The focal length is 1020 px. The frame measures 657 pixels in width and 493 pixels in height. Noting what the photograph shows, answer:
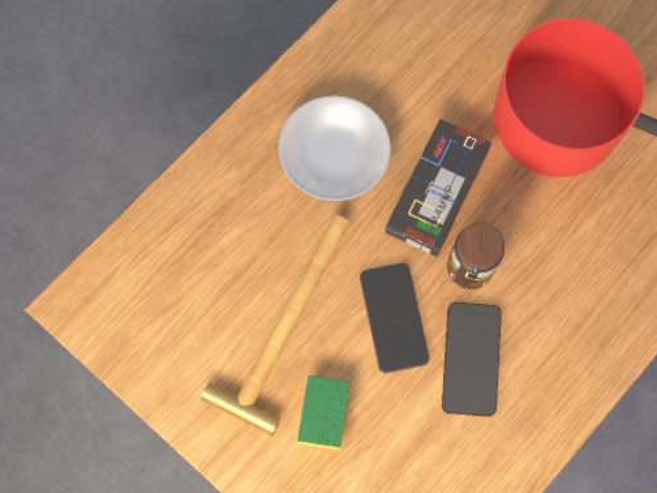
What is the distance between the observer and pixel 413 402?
1.409m

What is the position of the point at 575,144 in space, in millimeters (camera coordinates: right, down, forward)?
(369, -153, 1507)

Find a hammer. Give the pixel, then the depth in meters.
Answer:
(277, 341), 1.410 meters

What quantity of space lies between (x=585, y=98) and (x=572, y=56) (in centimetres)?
6.7

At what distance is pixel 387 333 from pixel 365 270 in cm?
9.6

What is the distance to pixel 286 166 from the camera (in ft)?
4.833

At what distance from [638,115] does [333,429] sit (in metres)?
0.605

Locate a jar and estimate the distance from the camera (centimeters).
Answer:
(476, 256), 133.9 centimeters

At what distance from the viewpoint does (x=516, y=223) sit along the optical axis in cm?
147.9

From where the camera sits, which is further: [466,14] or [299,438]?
[466,14]

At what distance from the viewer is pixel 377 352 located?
1421 millimetres

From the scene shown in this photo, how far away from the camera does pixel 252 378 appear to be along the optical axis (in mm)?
1396

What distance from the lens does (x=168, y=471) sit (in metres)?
2.019

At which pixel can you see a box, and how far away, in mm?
(438, 188), 1456 mm

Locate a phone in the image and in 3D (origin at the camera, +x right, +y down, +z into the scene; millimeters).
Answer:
[394, 317], at (93, 101, 1434)

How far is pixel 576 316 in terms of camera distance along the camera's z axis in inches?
56.67

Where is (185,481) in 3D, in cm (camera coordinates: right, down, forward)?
(-28.2, 46.5, 201.3)

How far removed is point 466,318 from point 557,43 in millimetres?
434

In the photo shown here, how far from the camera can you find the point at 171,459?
79.72 inches

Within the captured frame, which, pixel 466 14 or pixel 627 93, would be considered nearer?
pixel 627 93
